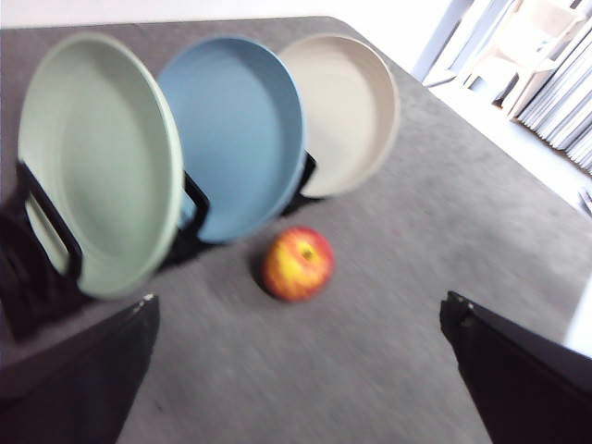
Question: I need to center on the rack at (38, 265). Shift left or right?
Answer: left

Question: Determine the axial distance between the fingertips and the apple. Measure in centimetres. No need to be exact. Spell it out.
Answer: twenty-five centimetres

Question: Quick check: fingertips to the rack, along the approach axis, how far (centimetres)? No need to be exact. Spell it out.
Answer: twenty-one centimetres

